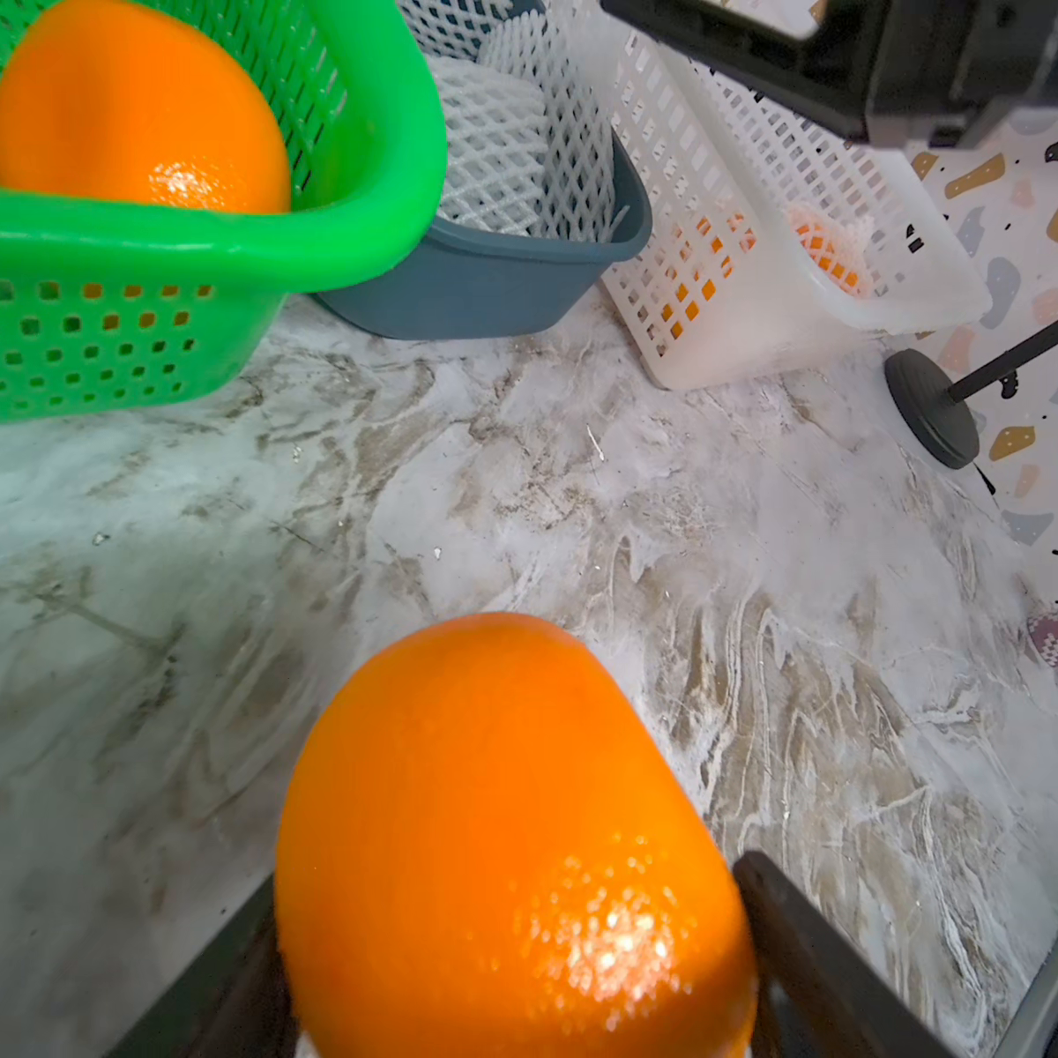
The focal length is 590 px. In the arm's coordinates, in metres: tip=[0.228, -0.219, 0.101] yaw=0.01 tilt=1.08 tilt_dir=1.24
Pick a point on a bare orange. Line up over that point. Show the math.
Bare orange: pixel (508, 805)
Spot straight below the gripper: (519, 886)
Error right in the picture ≈ -0.018 m
Error up in the picture ≈ 0.007 m
Picture right, in the arm's axes = (cos(yaw), sin(yaw)) = (cos(0.01), sin(0.01)) = (1.000, 0.010)
Picture up, in the arm's axes = (-sin(yaw), cos(yaw)) = (-0.010, 1.000)
Move = error right * picture right + error up * picture up = -0.018 * (1.000, 0.010) + 0.007 * (-0.010, 1.000) = (-0.018, 0.007) m
New position = tip + move = (0.228, -0.219) + (-0.018, 0.007) = (0.210, -0.212) m
Length of the move = sqrt((-0.018)^2 + 0.007^2) = 0.019 m
Lined up already (within 0.02 m)? 0.019 < 0.02, so yes
